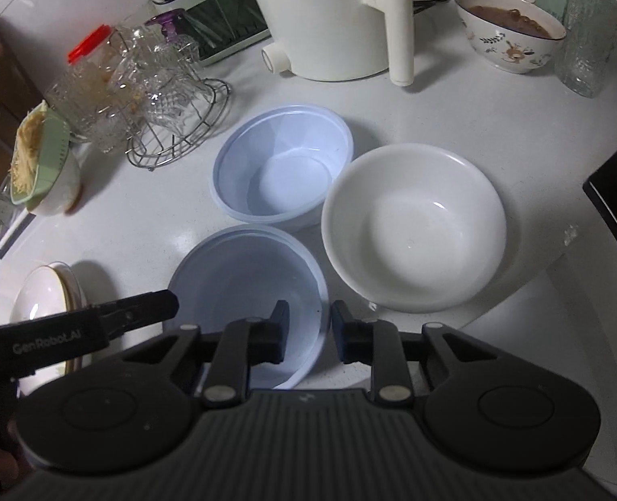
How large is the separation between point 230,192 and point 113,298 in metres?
0.176

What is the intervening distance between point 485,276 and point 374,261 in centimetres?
8.4

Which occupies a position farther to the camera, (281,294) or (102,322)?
(281,294)

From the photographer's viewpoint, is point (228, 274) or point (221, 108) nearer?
point (228, 274)

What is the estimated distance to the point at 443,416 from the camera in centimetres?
4.9

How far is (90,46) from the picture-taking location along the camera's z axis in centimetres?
28.3

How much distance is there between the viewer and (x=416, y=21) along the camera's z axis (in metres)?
0.334

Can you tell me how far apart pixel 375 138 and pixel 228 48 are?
0.309m

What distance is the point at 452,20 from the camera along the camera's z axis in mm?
321

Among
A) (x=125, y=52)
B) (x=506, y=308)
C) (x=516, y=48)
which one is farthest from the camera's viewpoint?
(x=125, y=52)

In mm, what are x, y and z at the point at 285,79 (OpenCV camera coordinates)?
(-28, -216, 331)

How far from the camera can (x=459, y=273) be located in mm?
188

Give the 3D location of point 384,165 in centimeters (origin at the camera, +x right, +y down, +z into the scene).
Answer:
(5.4, -6.0, 20.1)

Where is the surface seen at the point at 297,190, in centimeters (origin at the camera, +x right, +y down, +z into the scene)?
(-0.9, -5.2, 25.8)

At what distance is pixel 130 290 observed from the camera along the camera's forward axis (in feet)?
0.866

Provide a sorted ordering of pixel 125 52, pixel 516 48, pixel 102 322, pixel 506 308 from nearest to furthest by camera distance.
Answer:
pixel 102 322 → pixel 506 308 → pixel 516 48 → pixel 125 52

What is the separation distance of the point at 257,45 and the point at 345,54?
21.3 centimetres

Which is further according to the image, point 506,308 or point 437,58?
point 437,58

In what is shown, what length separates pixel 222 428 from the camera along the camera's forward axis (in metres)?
0.047

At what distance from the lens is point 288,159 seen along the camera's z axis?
0.902 ft

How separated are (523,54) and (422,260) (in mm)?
268

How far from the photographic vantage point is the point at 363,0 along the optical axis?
0.656 feet

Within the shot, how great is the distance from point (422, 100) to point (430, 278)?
191 millimetres
